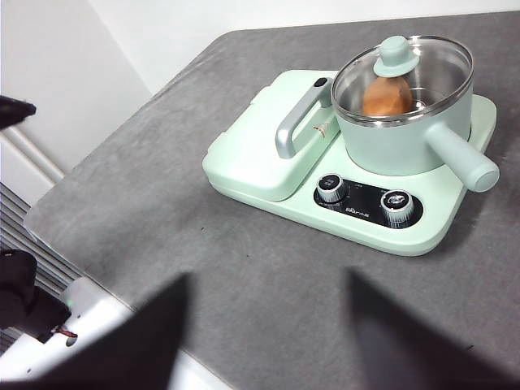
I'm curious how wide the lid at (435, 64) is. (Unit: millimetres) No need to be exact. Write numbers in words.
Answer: Ninety-seven millimetres
